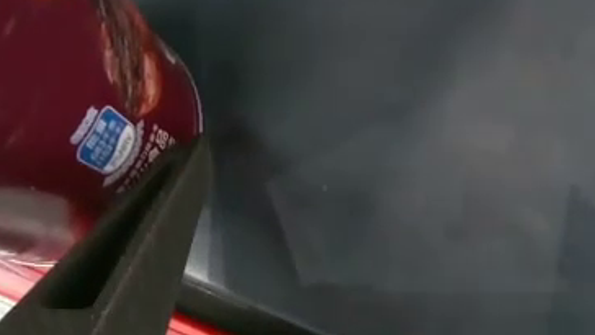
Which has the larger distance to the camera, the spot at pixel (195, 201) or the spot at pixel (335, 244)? The spot at pixel (335, 244)
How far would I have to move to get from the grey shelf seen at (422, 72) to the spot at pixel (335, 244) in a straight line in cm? 5.4 cm
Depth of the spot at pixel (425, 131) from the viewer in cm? 14.6 cm
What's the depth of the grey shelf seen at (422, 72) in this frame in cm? 15.0 cm
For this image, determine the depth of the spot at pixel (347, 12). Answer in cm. 15.8 cm
